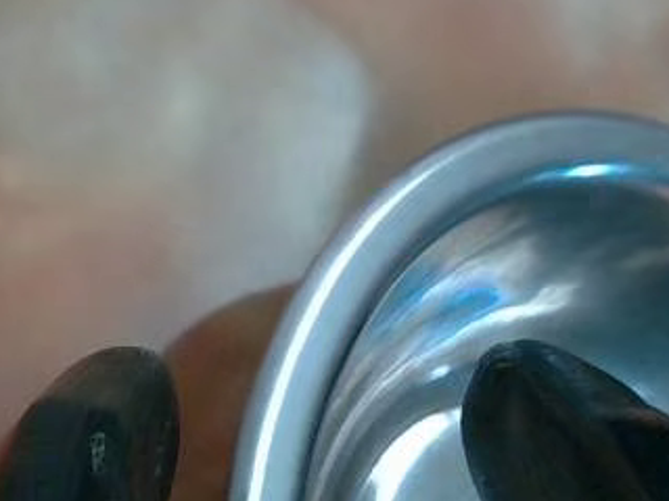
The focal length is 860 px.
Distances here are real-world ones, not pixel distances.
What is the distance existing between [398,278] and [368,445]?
3.2 centimetres

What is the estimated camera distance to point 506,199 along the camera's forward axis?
0.124 meters

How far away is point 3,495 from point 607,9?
6.84 inches

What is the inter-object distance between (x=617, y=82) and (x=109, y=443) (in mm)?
150

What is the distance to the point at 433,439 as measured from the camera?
13.8 cm

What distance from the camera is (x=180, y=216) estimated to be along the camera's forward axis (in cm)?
13.1

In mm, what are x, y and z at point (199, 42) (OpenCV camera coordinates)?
(-23, -35, 144)

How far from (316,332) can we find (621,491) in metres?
0.034

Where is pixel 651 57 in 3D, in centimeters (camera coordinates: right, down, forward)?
(7.0, -4.3, 19.8)

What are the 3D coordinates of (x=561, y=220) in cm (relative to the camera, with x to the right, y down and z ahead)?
(3.5, -0.5, 13.6)

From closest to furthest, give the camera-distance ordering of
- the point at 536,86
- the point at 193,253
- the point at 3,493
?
the point at 3,493
the point at 193,253
the point at 536,86

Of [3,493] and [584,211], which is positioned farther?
[584,211]

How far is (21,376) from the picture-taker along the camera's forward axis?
0.367 feet

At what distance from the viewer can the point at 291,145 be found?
144 mm

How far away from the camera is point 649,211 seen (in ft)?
0.446

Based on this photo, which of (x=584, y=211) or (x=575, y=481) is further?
(x=584, y=211)

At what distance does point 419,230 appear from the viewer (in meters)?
0.111

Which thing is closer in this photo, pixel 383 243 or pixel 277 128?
pixel 383 243

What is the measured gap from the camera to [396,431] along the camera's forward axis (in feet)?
0.444

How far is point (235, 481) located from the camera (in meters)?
0.086

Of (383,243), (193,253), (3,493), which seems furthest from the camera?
(193,253)

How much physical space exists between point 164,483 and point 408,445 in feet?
0.175

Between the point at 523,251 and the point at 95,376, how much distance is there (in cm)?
7.8
